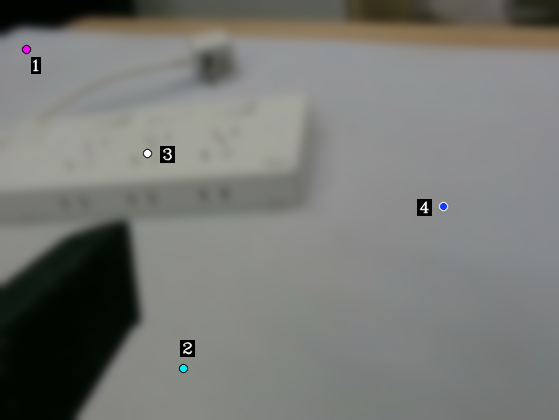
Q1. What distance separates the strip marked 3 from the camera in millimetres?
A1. Depth: 281 mm.

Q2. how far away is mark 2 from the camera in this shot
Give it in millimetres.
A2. Looks like 192 mm.

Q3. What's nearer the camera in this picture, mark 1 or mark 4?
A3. I'd say mark 4.

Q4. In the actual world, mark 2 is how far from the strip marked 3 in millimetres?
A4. I'd say 139 mm.

